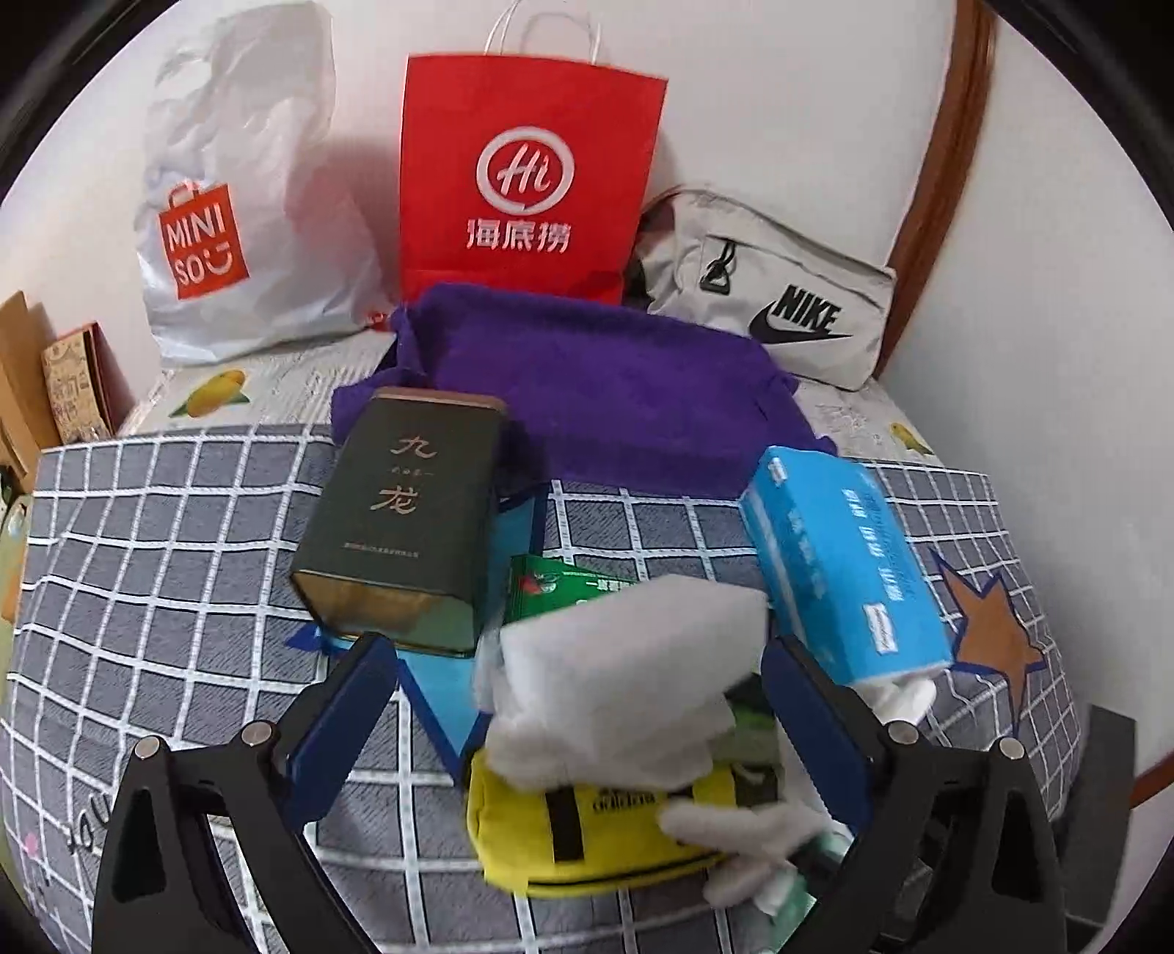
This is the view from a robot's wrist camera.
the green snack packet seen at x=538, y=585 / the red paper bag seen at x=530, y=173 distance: 34.8 centimetres
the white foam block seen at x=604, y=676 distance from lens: 12.8 centimetres
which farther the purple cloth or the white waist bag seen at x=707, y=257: The white waist bag
